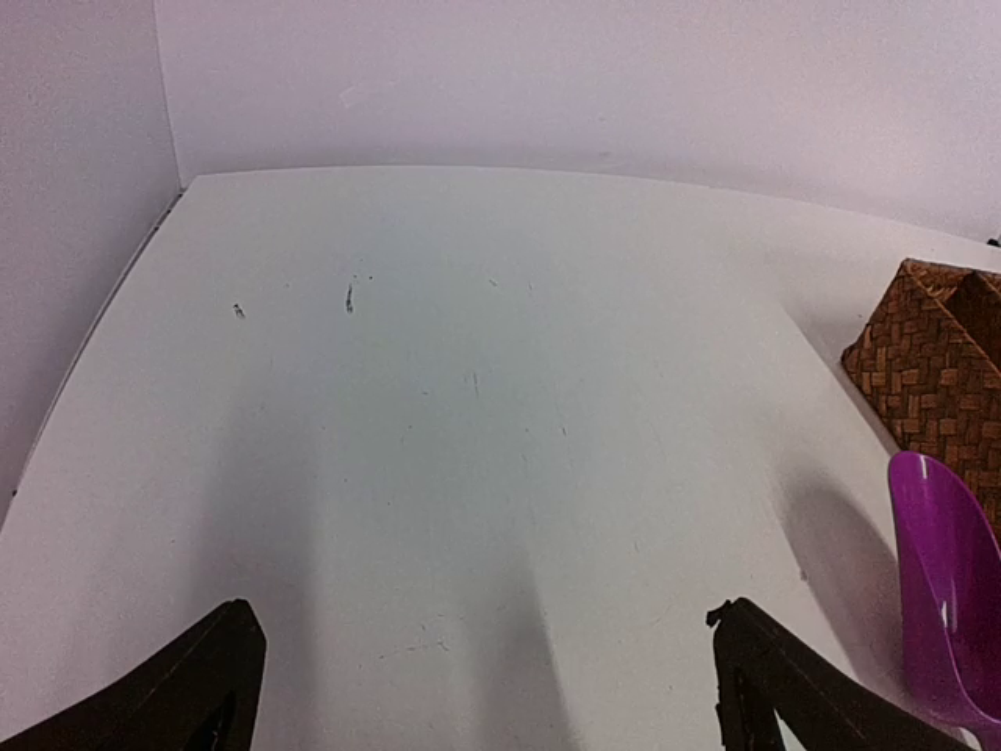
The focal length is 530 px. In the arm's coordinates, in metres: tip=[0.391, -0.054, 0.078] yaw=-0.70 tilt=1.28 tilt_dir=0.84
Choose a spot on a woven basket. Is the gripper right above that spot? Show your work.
Woven basket: at (923, 360)
Spot straight below the gripper: (460, 711)
Gap right in the image ≈ 0.239 m
Gap up in the image ≈ 0.132 m
Image right, in the arm's axes = (cos(yaw), sin(yaw)) = (cos(-0.70), sin(-0.70)) = (0.765, -0.644)
Image up, in the arm's axes = (-sin(yaw), cos(yaw)) = (0.644, 0.765)
Move = gap right × image right + gap up × image up = 0.239 × (0.765, -0.644) + 0.132 × (0.644, 0.765) = (0.268, -0.053) m
Target = tip + move = (0.391, -0.054) + (0.268, -0.053) = (0.659, -0.107) m
Distance to move = √(0.268² + (-0.053)²) = 0.273 m
Lined up (within 0.02 m)? 0.273 ≥ 0.02, so no
